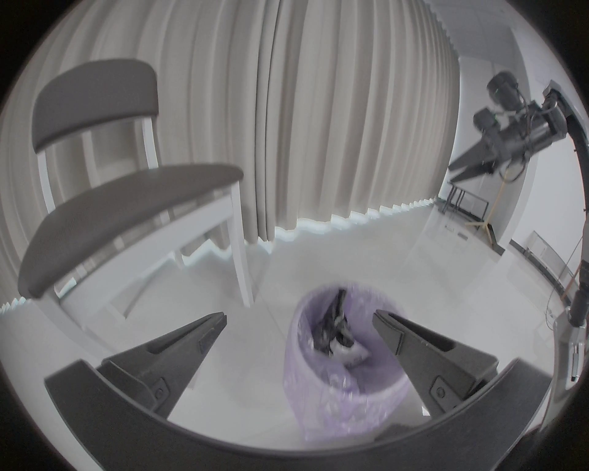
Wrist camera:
Operator: Give the depth of the surface at (x=197, y=306) relative to the camera. Measure in millimeters.
Robot: 423 millimetres
Operator: Distance of the surface at (x=177, y=262) from the lens, in millimeters?
Robot: 513 millimetres
Operator: How far does the surface at (x=415, y=320) lie from the point of view of this shot, in millimeters?
Robot: 450 millimetres
Operator: Between the surface at (x=431, y=313) and the surface at (x=406, y=224), how much farther out is the latter, in millimeters?
Robot: 371 millimetres
